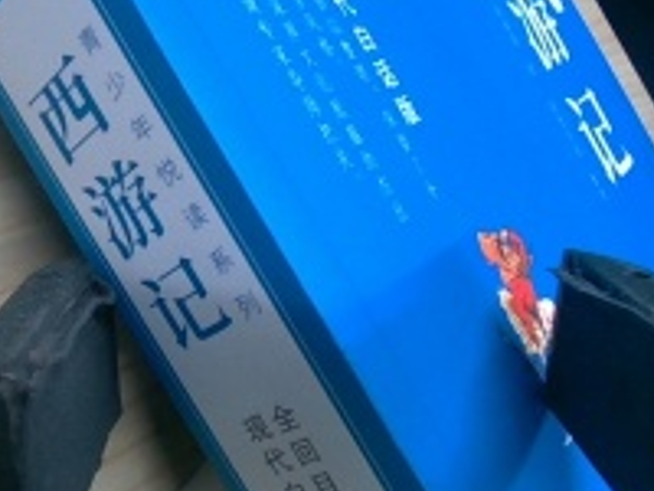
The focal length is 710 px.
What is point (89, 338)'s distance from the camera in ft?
0.25

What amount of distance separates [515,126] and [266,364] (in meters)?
0.08

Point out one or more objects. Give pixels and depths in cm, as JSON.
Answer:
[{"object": "blue book", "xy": [351, 99], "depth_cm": 9.4}]

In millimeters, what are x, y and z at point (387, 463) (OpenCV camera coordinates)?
(6, 23, 75)

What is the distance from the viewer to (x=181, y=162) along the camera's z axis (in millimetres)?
75

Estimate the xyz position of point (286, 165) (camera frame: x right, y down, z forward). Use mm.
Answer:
(-5, -9, 80)

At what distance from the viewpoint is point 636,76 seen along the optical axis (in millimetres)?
469

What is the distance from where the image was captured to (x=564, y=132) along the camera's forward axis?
0.16 meters

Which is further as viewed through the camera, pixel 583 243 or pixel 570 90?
pixel 570 90

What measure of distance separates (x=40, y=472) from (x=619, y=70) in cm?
44.2

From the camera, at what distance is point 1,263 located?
0.10 meters

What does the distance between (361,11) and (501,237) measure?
0.04 meters

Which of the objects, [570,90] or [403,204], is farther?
[570,90]

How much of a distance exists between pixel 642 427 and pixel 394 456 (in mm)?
29

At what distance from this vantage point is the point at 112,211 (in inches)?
3.15

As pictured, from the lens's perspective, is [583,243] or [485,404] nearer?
[485,404]

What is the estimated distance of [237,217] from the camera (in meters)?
0.07

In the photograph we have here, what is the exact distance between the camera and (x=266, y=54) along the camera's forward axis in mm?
85
